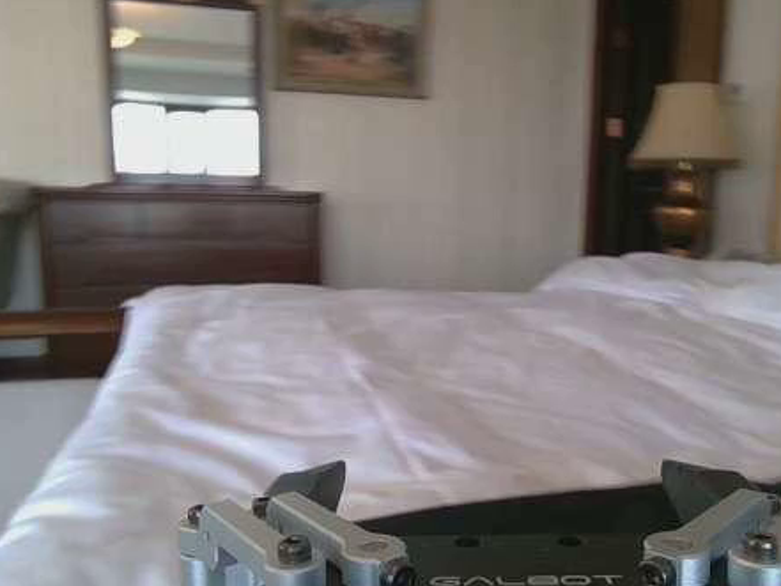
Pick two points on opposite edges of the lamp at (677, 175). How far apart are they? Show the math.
Physical size ≈ 57.8 cm
Endpoints: (660, 229), (707, 84)
Size in the image = √((707 − 660)² + (229 − 84)²) = 152 px
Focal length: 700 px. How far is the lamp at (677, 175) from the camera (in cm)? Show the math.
Depth = focal length × physical size / size in the image = 700 × 57.8 / 152 = 266.2 cm
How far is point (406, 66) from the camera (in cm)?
362.9
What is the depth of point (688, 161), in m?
2.684
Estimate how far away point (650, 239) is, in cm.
397.3
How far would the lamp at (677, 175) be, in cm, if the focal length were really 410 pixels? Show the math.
Depth = focal length × physical size / size in the image = 410 × 57.8 / 152 = 155.9 cm
